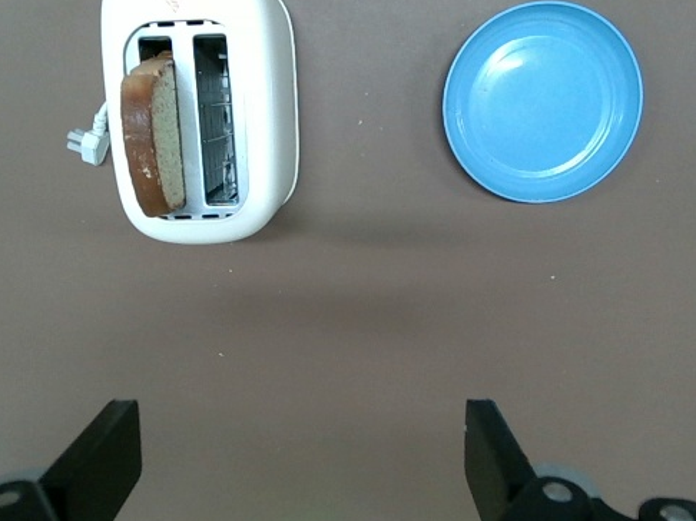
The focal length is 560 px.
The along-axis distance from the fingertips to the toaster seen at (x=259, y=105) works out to 0.266 meters.
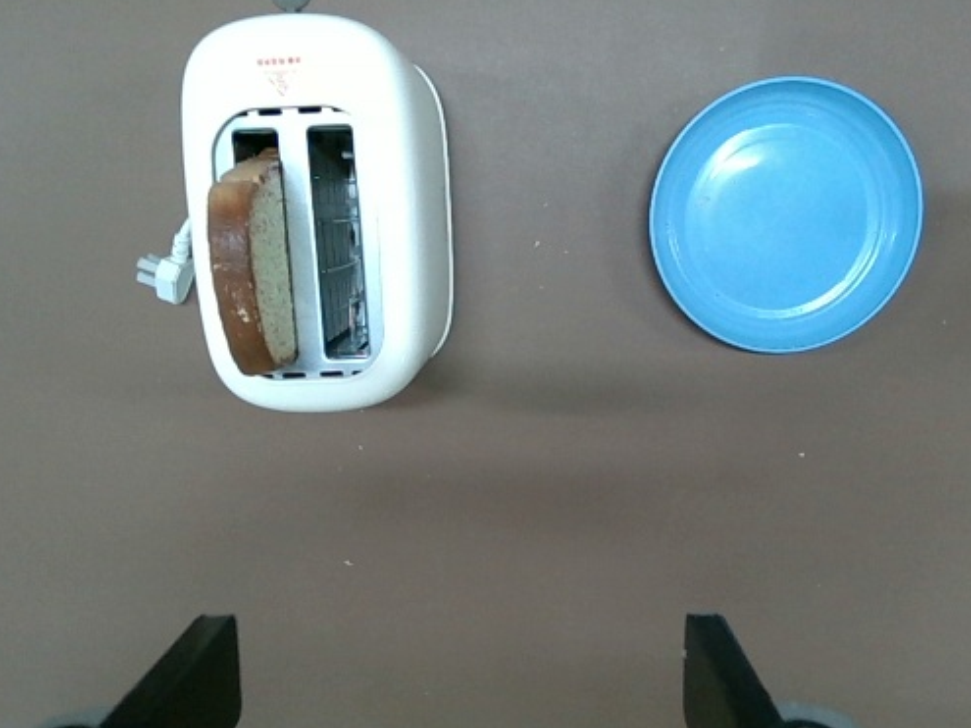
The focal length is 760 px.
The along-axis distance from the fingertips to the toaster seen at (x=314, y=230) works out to 0.272 meters.
